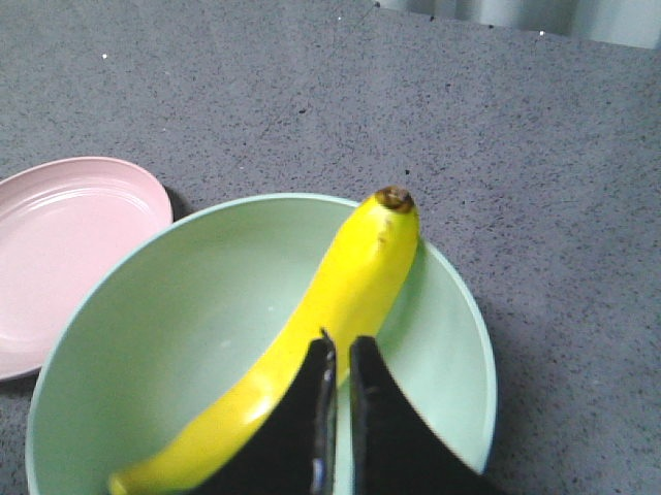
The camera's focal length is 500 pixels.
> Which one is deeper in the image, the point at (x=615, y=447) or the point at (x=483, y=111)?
point at (x=483, y=111)
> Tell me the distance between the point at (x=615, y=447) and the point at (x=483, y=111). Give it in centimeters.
28.3
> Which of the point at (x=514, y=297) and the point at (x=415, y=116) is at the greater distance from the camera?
point at (x=415, y=116)
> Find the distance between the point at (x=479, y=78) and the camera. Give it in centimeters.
47.3
